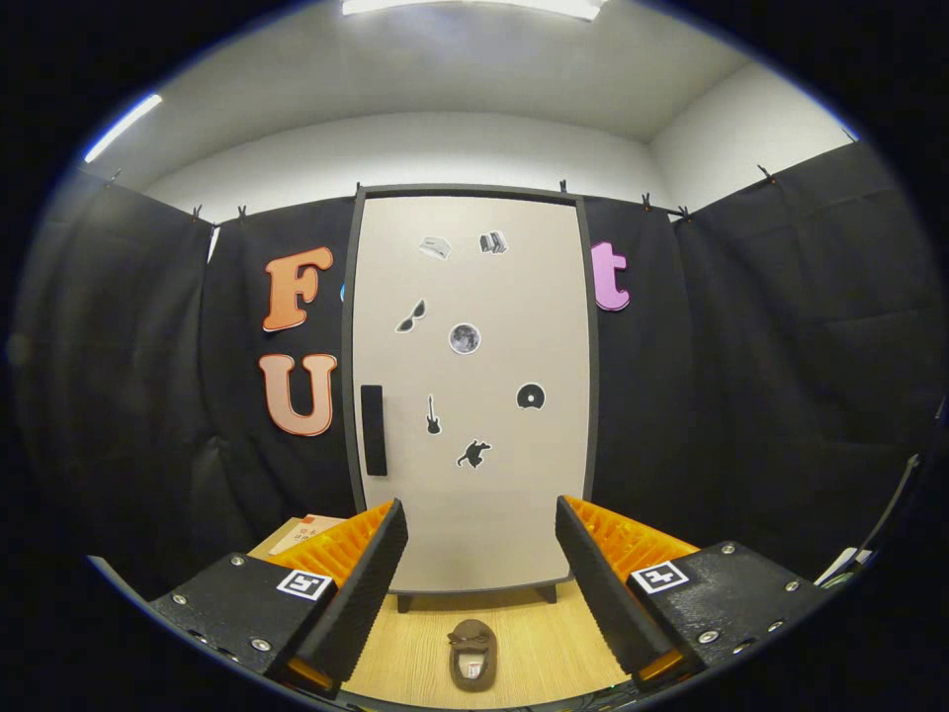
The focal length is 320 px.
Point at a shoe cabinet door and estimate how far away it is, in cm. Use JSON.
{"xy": [472, 397], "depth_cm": 45.0}
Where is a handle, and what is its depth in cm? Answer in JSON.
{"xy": [374, 431], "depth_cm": 41.2}
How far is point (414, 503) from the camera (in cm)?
44.5
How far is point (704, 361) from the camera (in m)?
0.94
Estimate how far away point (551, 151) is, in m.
1.13
